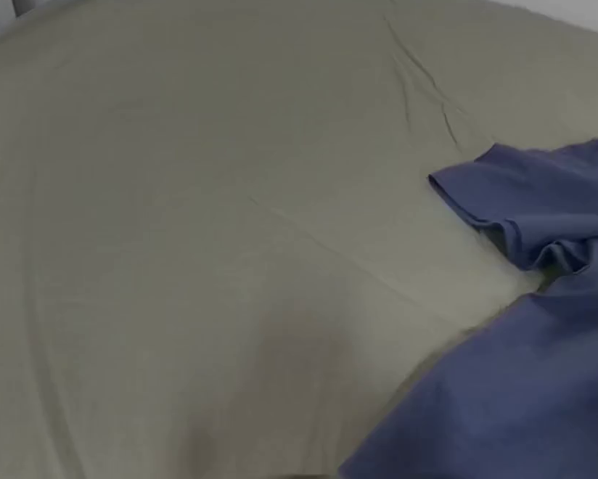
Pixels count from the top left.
Question: Pixel 521,414 — depth? Measure in inches.
Answer: roughly 5.4 inches

Question: Pixel 142,150 — depth? Measure in inches.
Answer: roughly 12.7 inches

Question: Pixel 151,345 — depth? Measure in inches.
Answer: roughly 8.0 inches

Question: Pixel 531,127 — depth? Measure in inches.
Answer: roughly 13.6 inches

